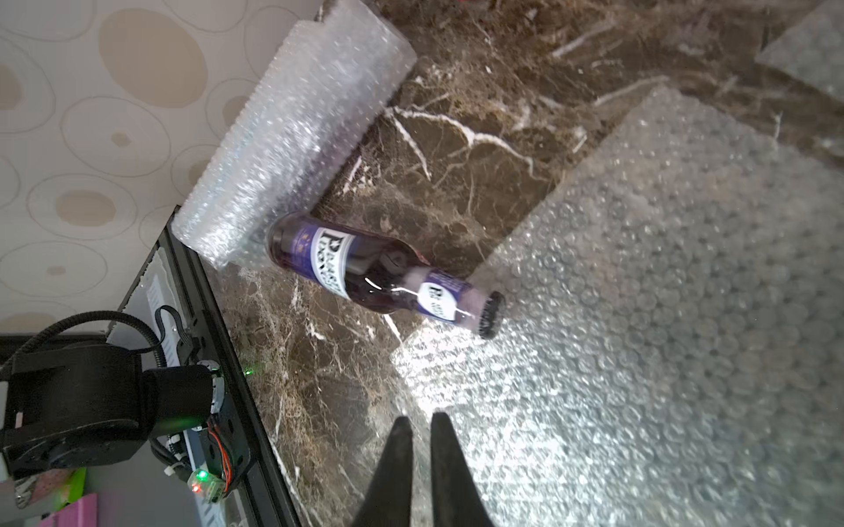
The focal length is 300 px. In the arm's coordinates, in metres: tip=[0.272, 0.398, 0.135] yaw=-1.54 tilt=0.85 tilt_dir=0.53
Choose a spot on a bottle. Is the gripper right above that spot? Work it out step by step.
Bottle: pixel (365, 266)
Spot straight below the gripper: (508, 386)
Error right in the image: about -0.070 m
Error up in the image: about 0.070 m
Image right, in the arm's axes = (cos(yaw), sin(yaw)) = (cos(-1.54), sin(-1.54)) = (0.031, -1.000)
Image up, in the arm's axes = (-sin(yaw), cos(yaw)) = (1.000, 0.031)
Move = error right * image right + error up * image up = -0.070 * (0.031, -1.000) + 0.070 * (1.000, 0.031) = (0.068, 0.072) m
Target = tip + move = (0.272, 0.398) + (0.068, 0.072) = (0.340, 0.470) m
Length of the move = sqrt(0.068^2 + 0.072^2) = 0.099 m
Lined up (within 0.02 m)? 0.099 >= 0.02, so no
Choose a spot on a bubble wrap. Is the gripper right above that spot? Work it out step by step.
Bubble wrap: pixel (341, 64)
Spot straight below the gripper: (508, 386)
Error right in the image: about -0.105 m
Error up in the image: about 0.234 m
Image right, in the arm's axes = (cos(yaw), sin(yaw)) = (cos(-1.54), sin(-1.54)) = (0.031, -1.000)
Image up, in the arm's axes = (-sin(yaw), cos(yaw)) = (1.000, 0.031)
Move = error right * image right + error up * image up = -0.105 * (0.031, -1.000) + 0.234 * (1.000, 0.031) = (0.231, 0.112) m
Target = tip + move = (0.272, 0.398) + (0.231, 0.112) = (0.503, 0.510) m
Length of the move = sqrt(0.231^2 + 0.112^2) = 0.257 m
Lined up (within 0.02 m)? 0.257 >= 0.02, so no
